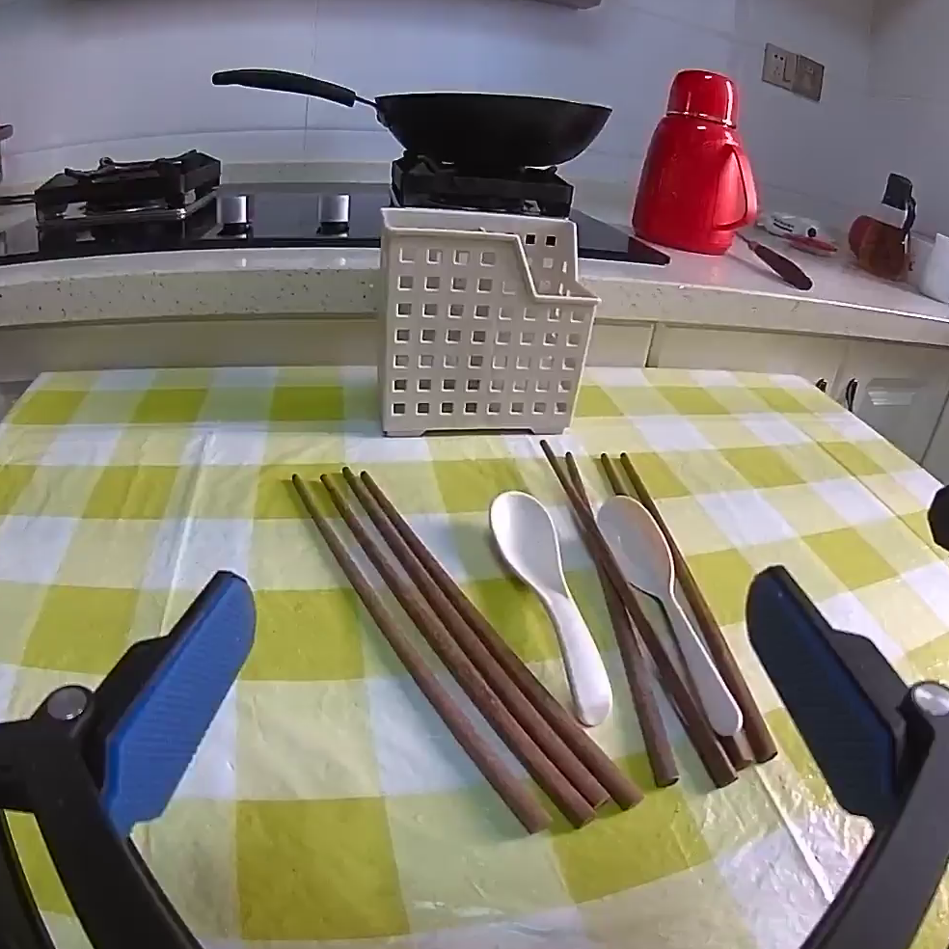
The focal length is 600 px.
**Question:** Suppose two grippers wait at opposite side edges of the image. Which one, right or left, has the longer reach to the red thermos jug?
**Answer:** left

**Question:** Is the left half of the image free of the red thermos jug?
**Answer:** yes

